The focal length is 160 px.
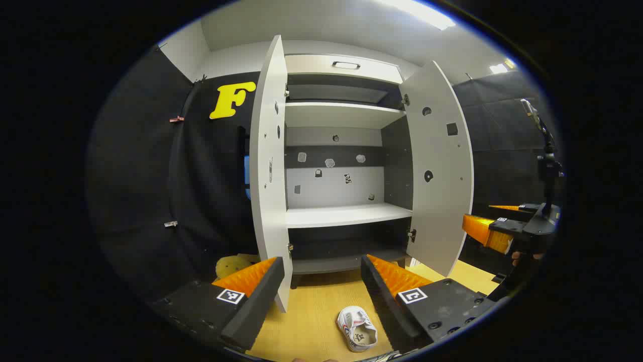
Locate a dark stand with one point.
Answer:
(547, 161)

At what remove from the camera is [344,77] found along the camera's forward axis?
48.7 centimetres

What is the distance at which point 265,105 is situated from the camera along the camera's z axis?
24.5cm

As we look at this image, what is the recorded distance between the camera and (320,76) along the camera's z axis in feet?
1.58

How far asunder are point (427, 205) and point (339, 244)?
425mm

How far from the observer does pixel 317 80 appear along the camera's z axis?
519 mm

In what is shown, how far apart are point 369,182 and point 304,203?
0.35m

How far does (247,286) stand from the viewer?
87mm

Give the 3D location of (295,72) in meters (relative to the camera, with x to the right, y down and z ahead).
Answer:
(-0.096, -0.460, 0.441)

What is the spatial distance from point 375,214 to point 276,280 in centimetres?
50.2

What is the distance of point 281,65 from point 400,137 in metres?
0.56

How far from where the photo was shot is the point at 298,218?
547mm

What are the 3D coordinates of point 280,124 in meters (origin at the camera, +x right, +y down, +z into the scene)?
(-0.114, -0.184, 0.398)

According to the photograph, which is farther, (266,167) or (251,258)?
(251,258)

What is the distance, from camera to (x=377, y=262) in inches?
4.88

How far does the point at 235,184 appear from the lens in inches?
29.43

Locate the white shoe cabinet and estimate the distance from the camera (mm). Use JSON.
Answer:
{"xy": [346, 213], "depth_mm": 586}

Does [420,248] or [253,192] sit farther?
[420,248]

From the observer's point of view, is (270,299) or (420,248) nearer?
(270,299)
